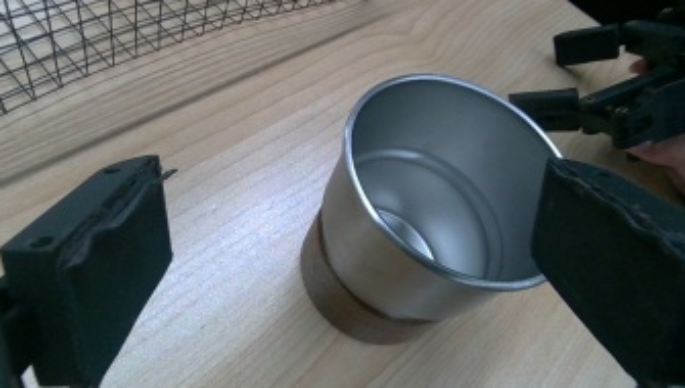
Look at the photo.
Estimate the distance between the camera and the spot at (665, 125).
23.4 cm
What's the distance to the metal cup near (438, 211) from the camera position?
19.9 cm
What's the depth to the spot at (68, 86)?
20.9 cm
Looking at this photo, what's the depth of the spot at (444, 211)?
19.7 cm
